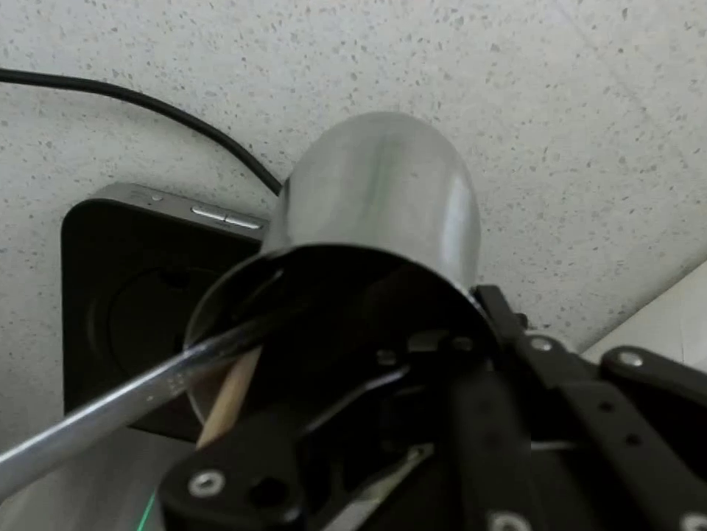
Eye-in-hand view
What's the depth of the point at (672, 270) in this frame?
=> approximately 32.7 cm
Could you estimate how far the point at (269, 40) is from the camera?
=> approximately 28.7 cm
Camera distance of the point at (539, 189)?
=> approximately 31.1 cm
